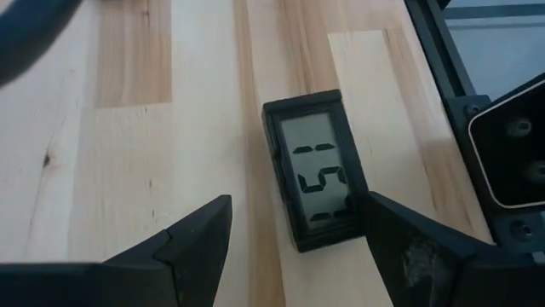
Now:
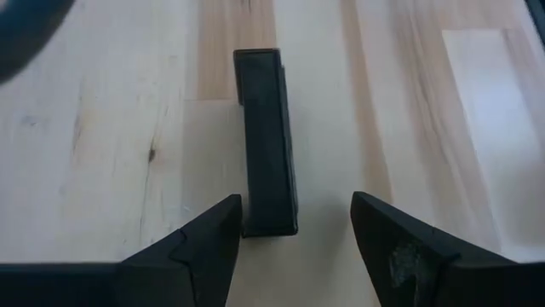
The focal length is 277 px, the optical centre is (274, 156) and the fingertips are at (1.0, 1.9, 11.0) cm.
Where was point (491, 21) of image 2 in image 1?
[374, 22]
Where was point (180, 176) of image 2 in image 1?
[73, 179]
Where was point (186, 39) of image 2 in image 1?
[87, 54]
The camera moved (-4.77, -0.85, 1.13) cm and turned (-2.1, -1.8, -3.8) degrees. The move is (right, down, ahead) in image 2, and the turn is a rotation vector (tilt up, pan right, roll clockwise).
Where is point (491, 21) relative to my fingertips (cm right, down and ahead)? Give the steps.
Match in image 1: (374, 22)
Lens distortion: small
With the camera's turn undone = (374, 22) rotated by (2.1, 1.8, 3.8) degrees = (395, 15)
Disparity in x = 395 - 491 = -96 px
Pixels from centre = 395 - 274 = 121 px
Depth = (focal length * move right - pixels from centre * move ahead) / disparity = (277 * (-4.77) - 121 * 1.13) / (-96) = (-1321.29 - 136.73) / (-96) = -1458.02 / (-96) = 15.2 cm
Right of the camera ≈ 12.1 cm
Down from the camera ≈ -7.5 cm
Offset = (right, down, depth) - fingertips = (12.1, -7.5, 15.2) - (1.0, 1.9, 11.0) = (11.1, -9.4, 4.2) cm
Between the fingers? no
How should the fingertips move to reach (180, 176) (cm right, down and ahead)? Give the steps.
Match in image 1: (73, 179)
Lens distortion: small
With the camera's turn undone = (73, 179) rotated by (2.1, 1.8, 3.8) degrees = (86, 156)
Disparity in x = 86 - 180 = -94 px
Pixels from centre = 86 - 274 = -188 px
Depth = (focal length * move right - pixels from centre * move ahead) / disparity = (277 * (-4.77) - (-188) * 1.13) / (-94) = (-1321.29 - (-212.44)) / (-94) = -1108.85 / (-94) = 11.8 cm
Right of the camera = (x - centre x) * depth / focal length = (180 - 274) * 11.8 / 277 = -4.0 cm
Down from the camera = (y - centre y) * depth / focal length = (176 - 156) * 11.8 / 277 = 0.9 cm
Offset = (right, down, depth) - fingertips = (-4.0, 0.9, 11.8) - (1.0, 1.9, 11.0) = (-5.0, -1.0, 0.8) cm
Between the fingers? no
